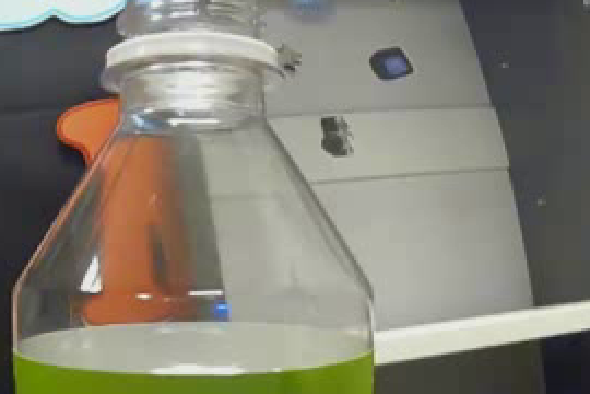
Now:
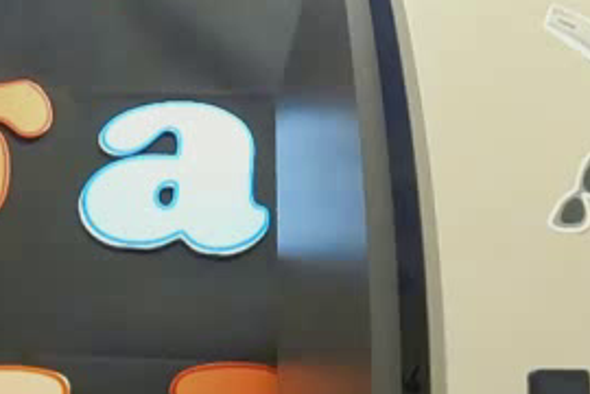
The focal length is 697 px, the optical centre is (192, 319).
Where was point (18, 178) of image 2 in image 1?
out of view
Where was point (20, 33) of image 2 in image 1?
out of view
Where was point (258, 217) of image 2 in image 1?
out of view
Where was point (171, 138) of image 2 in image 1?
out of view
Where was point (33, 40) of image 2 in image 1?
out of view
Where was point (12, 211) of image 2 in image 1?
out of view
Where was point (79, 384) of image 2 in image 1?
out of view
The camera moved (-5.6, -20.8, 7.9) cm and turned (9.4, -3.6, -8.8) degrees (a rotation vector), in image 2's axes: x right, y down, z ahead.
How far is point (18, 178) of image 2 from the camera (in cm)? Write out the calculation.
In image 1: out of view, so can't triangulate
Estimated depth ≈ 79.9 cm
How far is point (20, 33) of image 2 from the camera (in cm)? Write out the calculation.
In image 1: out of view, so can't triangulate
Estimated depth ≈ 89.0 cm
